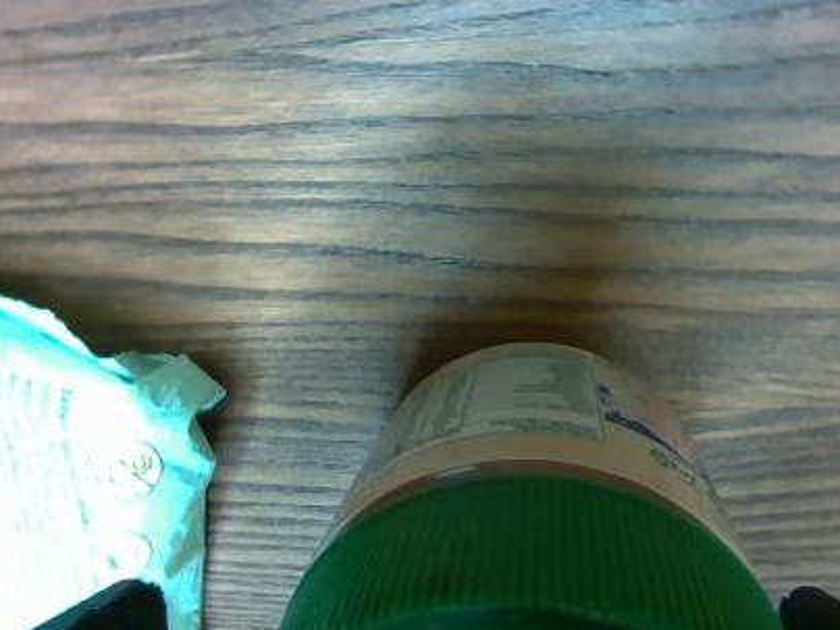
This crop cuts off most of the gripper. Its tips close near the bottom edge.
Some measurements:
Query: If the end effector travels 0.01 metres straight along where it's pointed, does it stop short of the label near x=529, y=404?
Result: Yes
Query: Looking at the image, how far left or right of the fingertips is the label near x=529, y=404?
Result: Right 0.009 metres
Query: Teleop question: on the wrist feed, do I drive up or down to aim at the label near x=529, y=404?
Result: Up
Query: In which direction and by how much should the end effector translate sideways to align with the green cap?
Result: Right 0.005 metres
